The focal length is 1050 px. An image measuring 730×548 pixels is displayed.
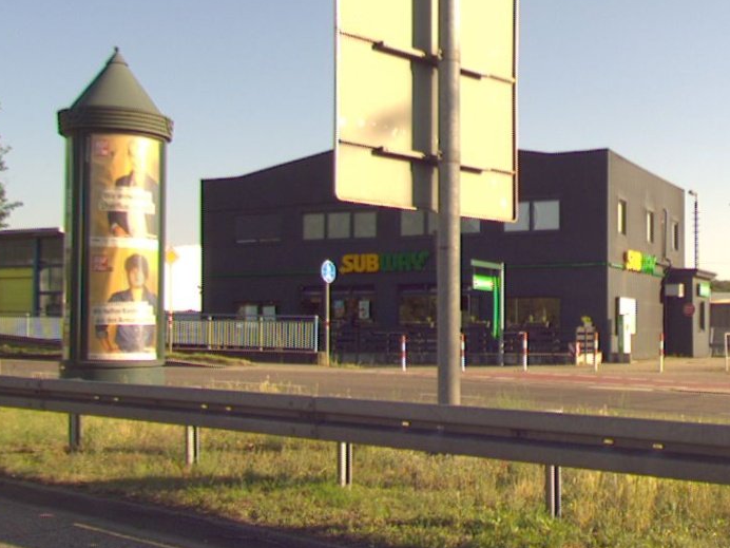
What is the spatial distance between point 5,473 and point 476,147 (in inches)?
208

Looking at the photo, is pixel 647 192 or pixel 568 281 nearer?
pixel 568 281

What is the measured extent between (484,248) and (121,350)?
2311cm

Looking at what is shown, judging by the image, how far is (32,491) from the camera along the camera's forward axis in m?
9.01

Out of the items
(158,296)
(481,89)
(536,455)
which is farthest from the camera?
(158,296)

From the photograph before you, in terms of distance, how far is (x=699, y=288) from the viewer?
4205cm

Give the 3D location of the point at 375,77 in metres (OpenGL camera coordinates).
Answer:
(0.12, 1.78, -9.99)

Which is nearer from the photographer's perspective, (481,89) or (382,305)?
(481,89)

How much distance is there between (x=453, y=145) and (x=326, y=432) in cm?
380

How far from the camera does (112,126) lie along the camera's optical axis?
56.0ft

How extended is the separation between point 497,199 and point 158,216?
791 centimetres

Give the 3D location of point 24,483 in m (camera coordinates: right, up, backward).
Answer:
(-2.74, -1.67, -9.23)

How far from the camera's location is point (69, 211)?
56.6 ft

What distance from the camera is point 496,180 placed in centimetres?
1109

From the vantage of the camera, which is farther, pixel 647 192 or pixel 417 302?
pixel 417 302

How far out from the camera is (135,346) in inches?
675

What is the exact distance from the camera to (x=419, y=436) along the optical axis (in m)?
6.75

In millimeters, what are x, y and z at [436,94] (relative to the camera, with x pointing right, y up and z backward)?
(725, 1726, -10524)

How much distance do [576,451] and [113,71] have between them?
13.6 m

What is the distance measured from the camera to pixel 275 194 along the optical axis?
143ft

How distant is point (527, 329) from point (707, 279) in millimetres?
12929

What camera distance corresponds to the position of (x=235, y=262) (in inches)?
1746

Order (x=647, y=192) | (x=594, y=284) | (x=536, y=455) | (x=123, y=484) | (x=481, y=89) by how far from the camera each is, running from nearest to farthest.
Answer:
1. (x=536, y=455)
2. (x=123, y=484)
3. (x=481, y=89)
4. (x=594, y=284)
5. (x=647, y=192)
